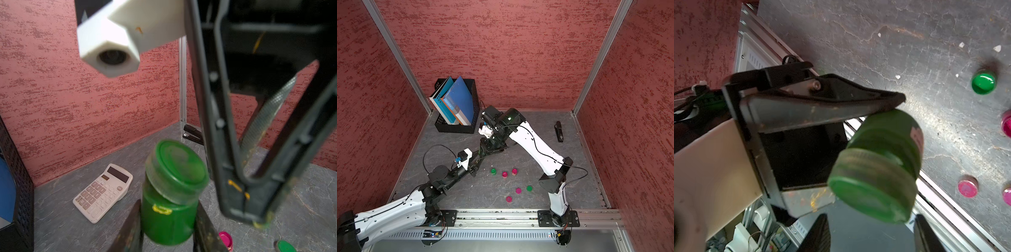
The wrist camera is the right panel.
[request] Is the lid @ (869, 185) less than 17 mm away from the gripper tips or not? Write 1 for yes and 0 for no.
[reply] 0
